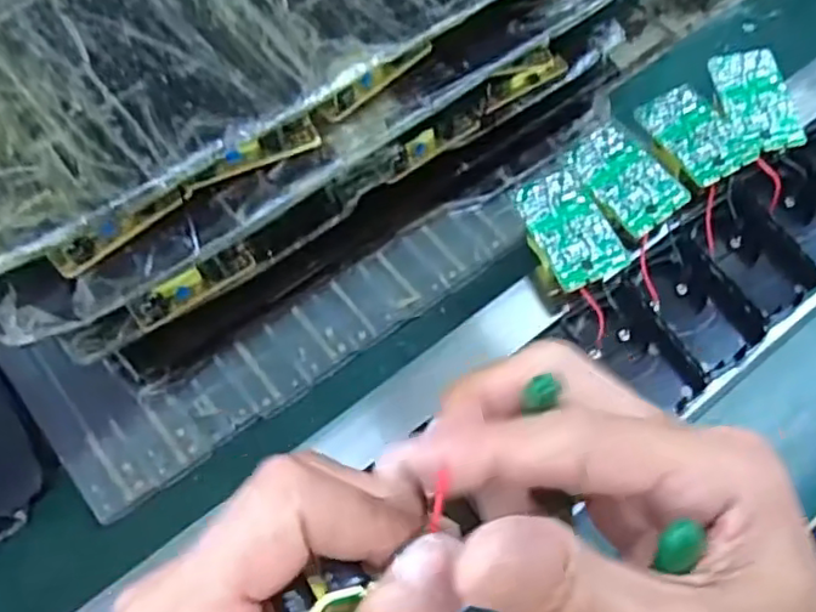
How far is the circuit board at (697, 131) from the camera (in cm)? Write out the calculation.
Endpoints: (658, 96), (735, 173)
Real size ~ 5.8 cm
Size in the image = sqrt((735 - 658)**2 + (173 - 96)**2) = 109 px
Focal length ~ 740 px
Distance from the camera = focal length * real size / size in the image = 740 * 5.8 / 109 = 39.4 cm
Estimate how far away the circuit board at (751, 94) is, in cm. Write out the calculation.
Endpoints: (735, 52), (776, 151)
Real size ~ 5.8 cm
Size in the image = sqrt((776 - 735)**2 + (151 - 52)**2) = 107 px
Distance from the camera = focal length * real size / size in the image = 740 * 5.8 / 107 = 40.1 cm
